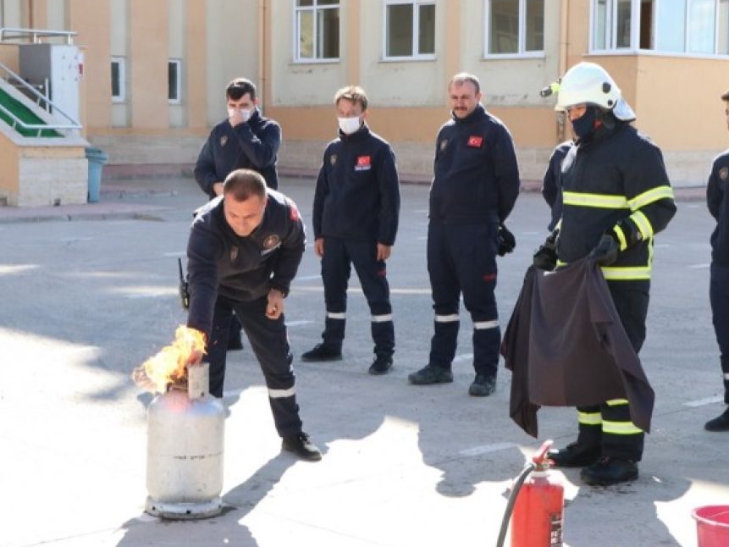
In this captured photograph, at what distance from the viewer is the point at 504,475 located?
696 centimetres

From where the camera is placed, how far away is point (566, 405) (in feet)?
22.2

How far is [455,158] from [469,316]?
380cm

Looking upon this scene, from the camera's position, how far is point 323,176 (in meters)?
9.87

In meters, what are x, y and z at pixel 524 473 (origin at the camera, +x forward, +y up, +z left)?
(4.93, -0.73, -0.58)

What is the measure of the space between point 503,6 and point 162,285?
1961 cm

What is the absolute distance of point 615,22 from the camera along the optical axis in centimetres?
3007

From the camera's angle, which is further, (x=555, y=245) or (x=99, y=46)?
(x=99, y=46)

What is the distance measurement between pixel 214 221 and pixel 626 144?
2126mm

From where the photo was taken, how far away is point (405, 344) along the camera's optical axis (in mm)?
10842

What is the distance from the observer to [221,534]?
5.88 m

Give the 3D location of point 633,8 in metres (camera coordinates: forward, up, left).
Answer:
(29.44, 5.77, -5.85)

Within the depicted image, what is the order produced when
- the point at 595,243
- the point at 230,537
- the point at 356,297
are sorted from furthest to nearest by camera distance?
the point at 356,297
the point at 595,243
the point at 230,537

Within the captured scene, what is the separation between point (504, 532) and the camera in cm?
485

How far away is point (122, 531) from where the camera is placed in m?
5.90

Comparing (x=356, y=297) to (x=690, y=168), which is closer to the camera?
(x=356, y=297)

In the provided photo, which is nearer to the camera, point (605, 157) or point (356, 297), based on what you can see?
point (605, 157)

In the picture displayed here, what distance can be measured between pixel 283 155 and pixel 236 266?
97.5 ft

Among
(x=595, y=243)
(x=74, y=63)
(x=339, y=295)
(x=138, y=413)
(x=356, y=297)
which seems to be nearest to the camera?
(x=595, y=243)

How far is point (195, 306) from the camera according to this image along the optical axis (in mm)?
6397

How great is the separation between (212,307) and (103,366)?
3.48 meters

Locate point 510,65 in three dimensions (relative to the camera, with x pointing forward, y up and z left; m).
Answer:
(31.07, 4.79, -3.35)

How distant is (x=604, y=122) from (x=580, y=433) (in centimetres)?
165
